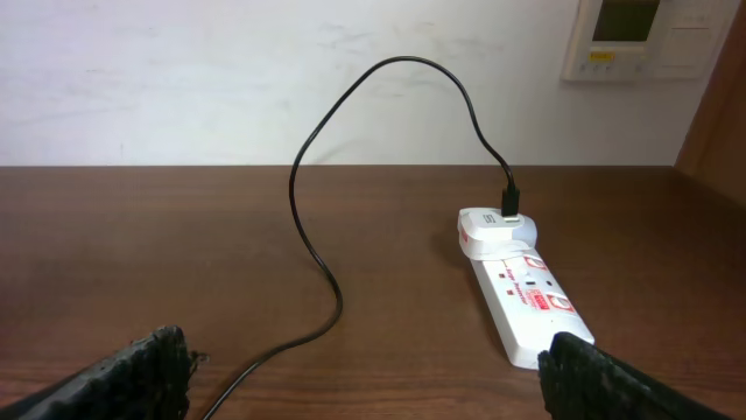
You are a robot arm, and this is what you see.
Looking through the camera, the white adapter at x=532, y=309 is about 12 inches away.
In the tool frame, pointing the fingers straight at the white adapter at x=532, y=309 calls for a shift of 5 inches right and 5 inches down.
